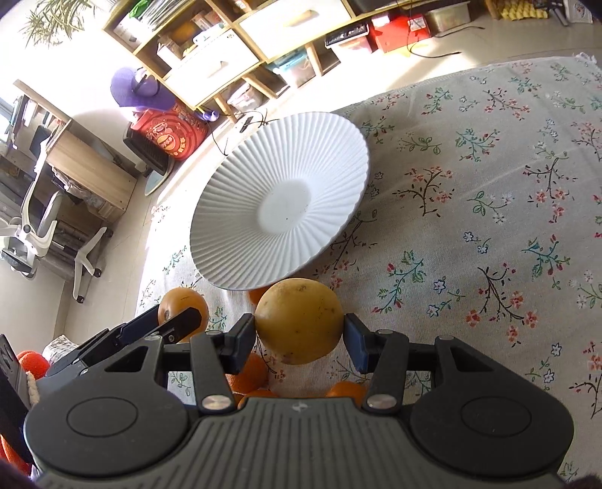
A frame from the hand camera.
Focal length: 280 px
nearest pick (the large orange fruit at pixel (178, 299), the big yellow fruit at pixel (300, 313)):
The big yellow fruit
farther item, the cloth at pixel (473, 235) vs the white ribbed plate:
The white ribbed plate
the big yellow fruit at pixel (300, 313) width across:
45 mm
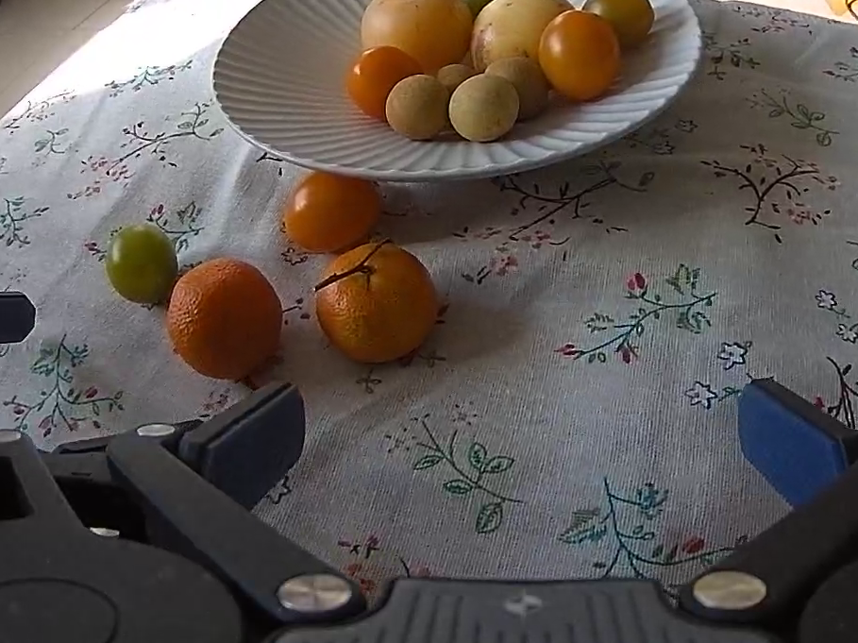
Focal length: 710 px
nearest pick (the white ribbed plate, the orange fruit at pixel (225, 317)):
The orange fruit
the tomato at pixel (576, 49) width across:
31 mm
